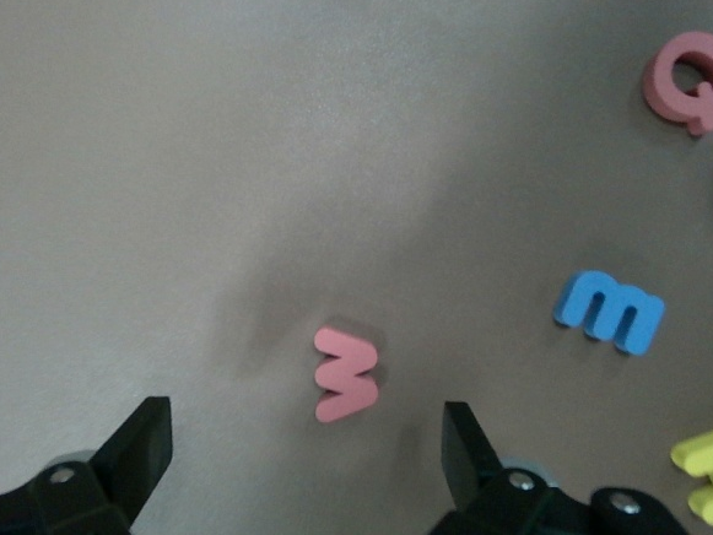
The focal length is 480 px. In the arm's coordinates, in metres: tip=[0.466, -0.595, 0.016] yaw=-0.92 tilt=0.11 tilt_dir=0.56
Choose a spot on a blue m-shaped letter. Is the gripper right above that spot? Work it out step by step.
Blue m-shaped letter: pixel (610, 308)
Going straight down, the gripper lands at: (311, 402)
Offset right in the image ~ 0.117 m
Offset up in the image ~ 0.037 m
Image right, in the arm's axes = (cos(yaw), sin(yaw)) = (cos(-0.92), sin(-0.92)) = (0.606, -0.796)
Image up, in the arm's axes = (-sin(yaw), cos(yaw)) = (0.796, 0.606)
Move = offset right * image right + offset up * image up = 0.117 * (0.606, -0.796) + 0.037 * (0.796, 0.606) = (0.100, -0.071) m
Target = tip + move = (0.466, -0.595) + (0.100, -0.071) = (0.566, -0.666) m
Distance to move = sqrt(0.100**2 + (-0.071)**2) = 0.123 m
Lined up (within 0.02 m)? 0.123 >= 0.02, so no
